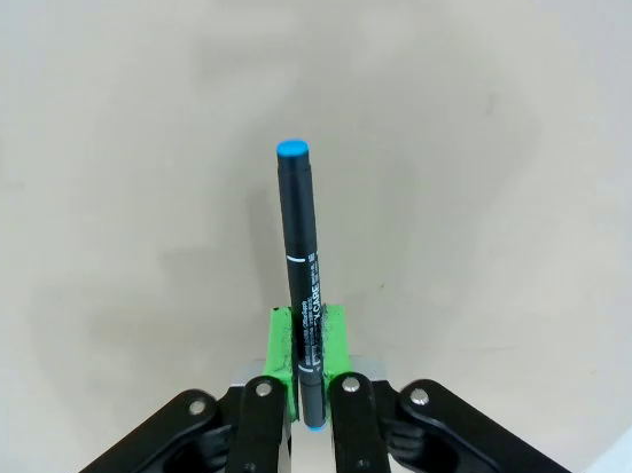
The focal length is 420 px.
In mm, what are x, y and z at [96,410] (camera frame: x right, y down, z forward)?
(-137, 110, 223)

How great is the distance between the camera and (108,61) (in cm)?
15.3

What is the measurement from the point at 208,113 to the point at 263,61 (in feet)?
0.100

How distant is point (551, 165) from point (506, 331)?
0.082 meters

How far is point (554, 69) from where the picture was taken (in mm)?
145

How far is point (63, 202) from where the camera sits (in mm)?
177

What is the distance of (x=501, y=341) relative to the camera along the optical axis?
18.9cm

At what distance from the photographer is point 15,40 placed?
149mm

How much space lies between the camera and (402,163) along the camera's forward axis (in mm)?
165

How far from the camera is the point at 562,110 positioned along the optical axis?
0.151 meters

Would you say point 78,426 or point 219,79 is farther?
point 78,426

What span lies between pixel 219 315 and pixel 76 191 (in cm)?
9.1

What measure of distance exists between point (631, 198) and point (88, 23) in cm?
26.0

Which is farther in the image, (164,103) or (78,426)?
(78,426)

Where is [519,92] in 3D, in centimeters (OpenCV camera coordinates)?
(8.3, -5.9, 15.0)

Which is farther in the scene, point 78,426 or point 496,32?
point 78,426

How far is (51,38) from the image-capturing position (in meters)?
0.149
